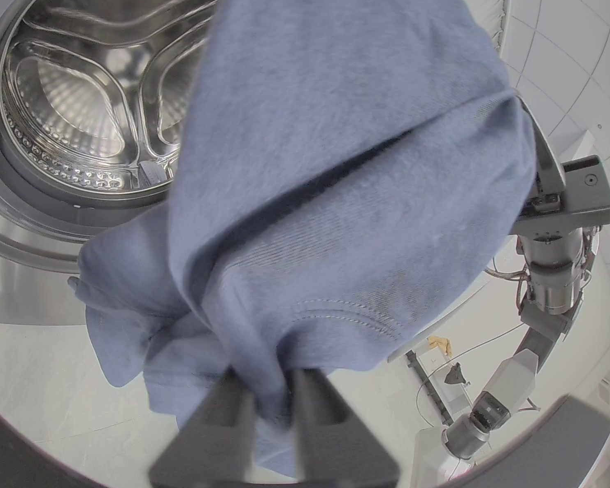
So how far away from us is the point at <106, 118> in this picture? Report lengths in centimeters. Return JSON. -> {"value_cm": 28.3}
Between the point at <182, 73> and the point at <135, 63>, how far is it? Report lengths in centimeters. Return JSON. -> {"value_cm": 10.2}
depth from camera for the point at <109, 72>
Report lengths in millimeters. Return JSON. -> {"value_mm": 222}
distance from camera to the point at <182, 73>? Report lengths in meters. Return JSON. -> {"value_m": 0.320}
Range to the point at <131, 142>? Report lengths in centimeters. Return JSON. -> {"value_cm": 36.6}
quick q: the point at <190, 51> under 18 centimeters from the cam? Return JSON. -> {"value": false}
